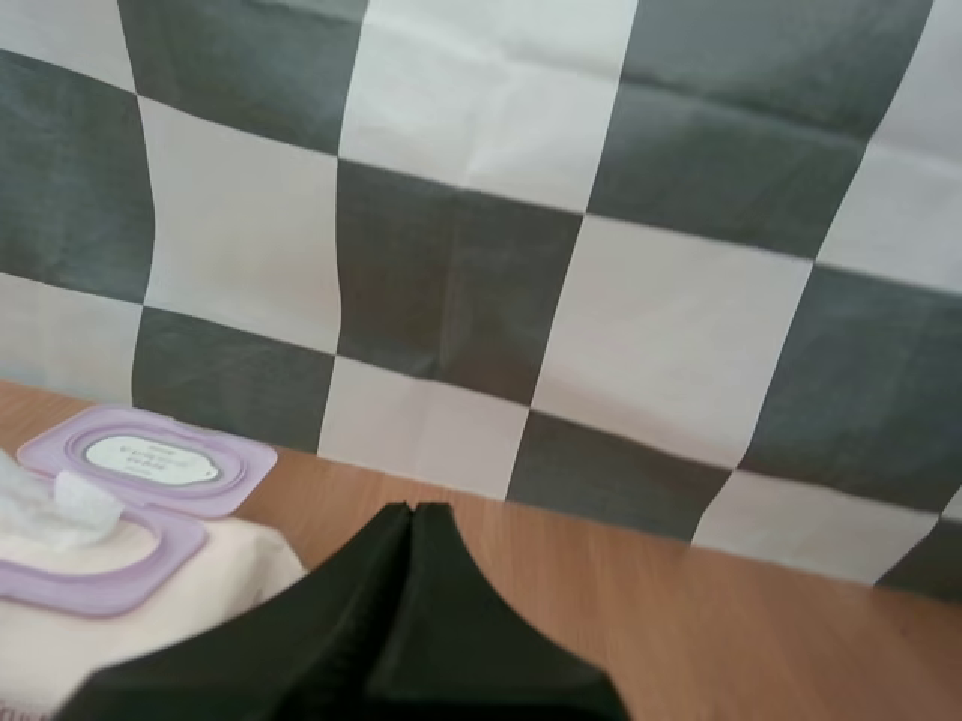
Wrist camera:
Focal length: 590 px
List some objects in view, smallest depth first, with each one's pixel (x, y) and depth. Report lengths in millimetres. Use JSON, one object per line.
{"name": "white wet wipe pack", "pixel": [119, 543], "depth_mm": 234}
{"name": "black and white checkered cloth", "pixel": [690, 271], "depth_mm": 381}

